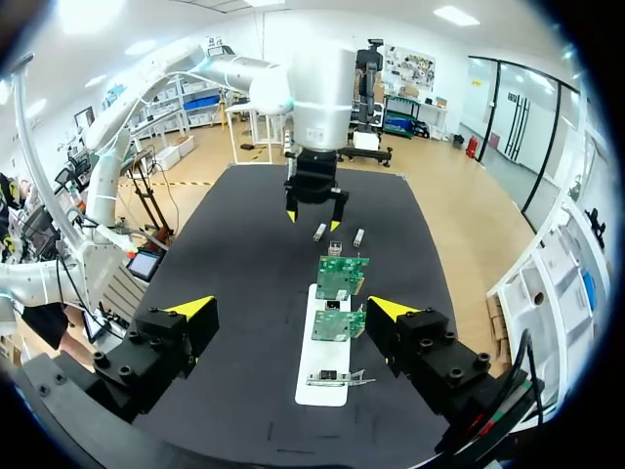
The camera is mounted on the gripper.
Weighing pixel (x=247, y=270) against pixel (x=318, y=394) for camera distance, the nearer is pixel (x=318, y=394).
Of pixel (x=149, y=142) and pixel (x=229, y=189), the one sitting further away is pixel (x=149, y=142).
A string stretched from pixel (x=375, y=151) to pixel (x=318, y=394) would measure 2.51 m.
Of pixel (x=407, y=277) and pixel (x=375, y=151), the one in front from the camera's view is pixel (x=407, y=277).
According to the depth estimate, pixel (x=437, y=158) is 2.64 m from the camera.
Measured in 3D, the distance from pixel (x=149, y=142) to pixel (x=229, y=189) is 4.90 m.
